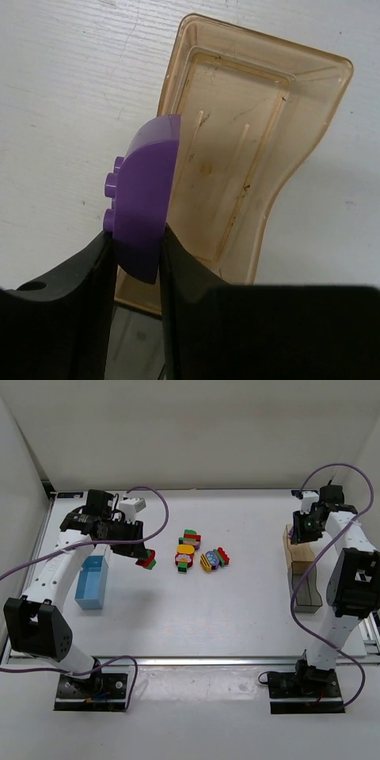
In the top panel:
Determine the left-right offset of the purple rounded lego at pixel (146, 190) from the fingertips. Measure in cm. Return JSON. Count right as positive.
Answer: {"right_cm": 0.4}
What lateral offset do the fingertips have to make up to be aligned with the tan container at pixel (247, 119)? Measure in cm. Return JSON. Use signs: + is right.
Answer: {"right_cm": 7.0}
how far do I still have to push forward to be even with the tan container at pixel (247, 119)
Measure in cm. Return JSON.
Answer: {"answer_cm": 9.0}
